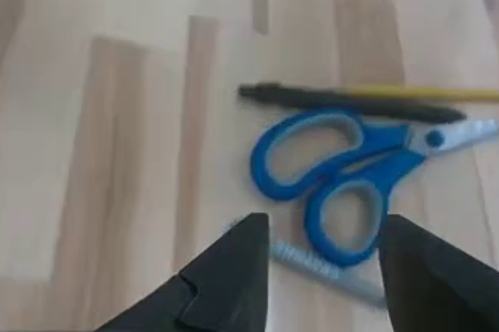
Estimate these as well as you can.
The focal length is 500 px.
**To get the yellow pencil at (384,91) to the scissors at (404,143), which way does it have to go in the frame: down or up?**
down

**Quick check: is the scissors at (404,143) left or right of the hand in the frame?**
right

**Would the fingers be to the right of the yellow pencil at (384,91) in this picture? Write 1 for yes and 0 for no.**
0

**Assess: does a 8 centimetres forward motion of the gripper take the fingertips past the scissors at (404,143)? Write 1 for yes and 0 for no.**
0

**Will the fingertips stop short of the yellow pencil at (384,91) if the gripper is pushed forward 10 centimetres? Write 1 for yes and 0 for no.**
1

